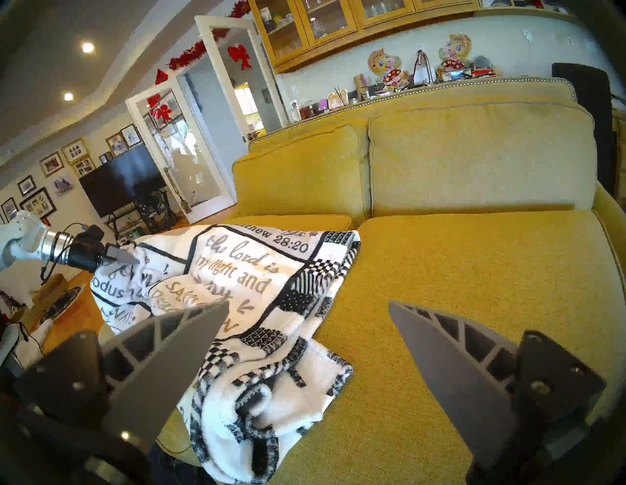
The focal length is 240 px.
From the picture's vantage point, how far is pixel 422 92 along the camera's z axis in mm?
752

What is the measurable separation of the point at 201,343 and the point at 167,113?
4058 mm

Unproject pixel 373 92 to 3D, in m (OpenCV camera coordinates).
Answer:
(0.562, -1.277, 1.937)

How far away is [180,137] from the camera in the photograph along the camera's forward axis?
329.5 centimetres

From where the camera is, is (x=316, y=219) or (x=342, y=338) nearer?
(x=342, y=338)

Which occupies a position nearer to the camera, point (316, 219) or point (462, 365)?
point (462, 365)

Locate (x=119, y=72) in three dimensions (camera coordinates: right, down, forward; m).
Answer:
(-2.601, -2.310, 2.601)

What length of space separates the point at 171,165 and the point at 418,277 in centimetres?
406.3

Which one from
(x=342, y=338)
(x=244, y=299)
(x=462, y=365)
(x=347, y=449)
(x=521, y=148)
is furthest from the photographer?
(x=521, y=148)

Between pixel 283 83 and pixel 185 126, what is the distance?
5.756ft

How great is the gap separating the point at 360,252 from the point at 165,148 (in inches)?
154.45

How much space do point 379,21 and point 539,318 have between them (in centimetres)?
206.2

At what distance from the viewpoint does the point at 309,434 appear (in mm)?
242

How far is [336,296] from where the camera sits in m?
0.41

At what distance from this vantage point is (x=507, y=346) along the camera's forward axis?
0.06 meters

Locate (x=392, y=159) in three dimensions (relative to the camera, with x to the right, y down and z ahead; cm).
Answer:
(24.5, -23.5, 68.1)

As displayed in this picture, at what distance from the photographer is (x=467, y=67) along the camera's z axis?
1.52 m

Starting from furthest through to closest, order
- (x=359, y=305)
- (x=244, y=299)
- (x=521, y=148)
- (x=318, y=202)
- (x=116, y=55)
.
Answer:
(x=116, y=55) > (x=318, y=202) > (x=521, y=148) > (x=244, y=299) > (x=359, y=305)

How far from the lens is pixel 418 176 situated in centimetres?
63.5

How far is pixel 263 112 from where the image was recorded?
7.843ft

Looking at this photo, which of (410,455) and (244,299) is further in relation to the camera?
(244,299)

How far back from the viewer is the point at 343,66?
199.3 cm

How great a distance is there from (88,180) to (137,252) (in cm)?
477.6
